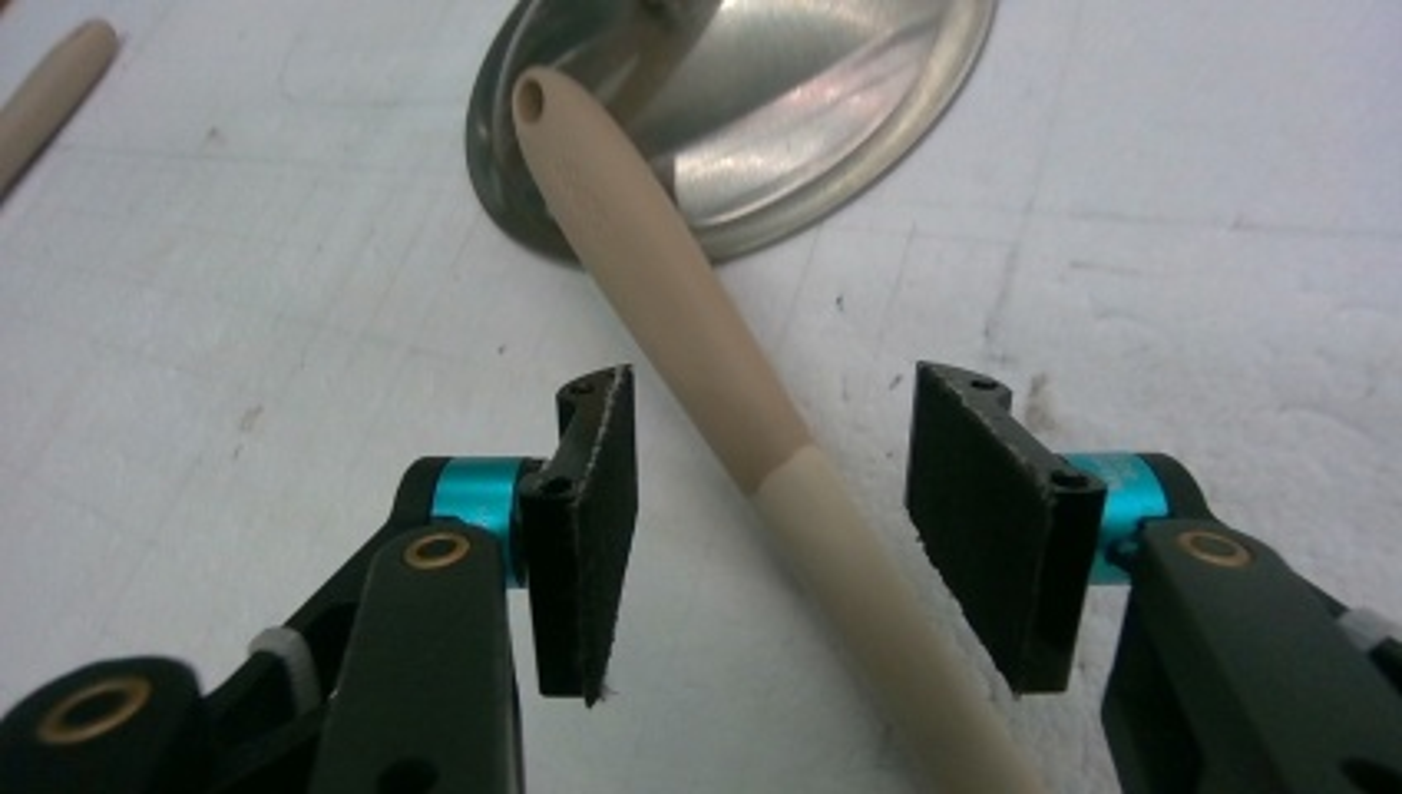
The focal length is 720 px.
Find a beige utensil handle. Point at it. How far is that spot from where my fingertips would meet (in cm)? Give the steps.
Where the fingertips would meet: at (758, 437), depth: about 11.2 cm
Beige utensil handle: at (629, 239), depth: about 14.3 cm
Ahead = object depth - fingertip depth = 14.3 - 11.2 = 3.1 cm
Right of the fingertips: about -2.3 cm
Down from the fingertips: about -3.8 cm
Distance = sqrt(ahead^2 + right^2 + down^2) = sqrt(3.1^2 + (-2.3)^2 + (-3.8)^2) = 5.4 cm
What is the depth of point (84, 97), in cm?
33.6
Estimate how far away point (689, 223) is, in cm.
16.3
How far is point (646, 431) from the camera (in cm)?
15.1
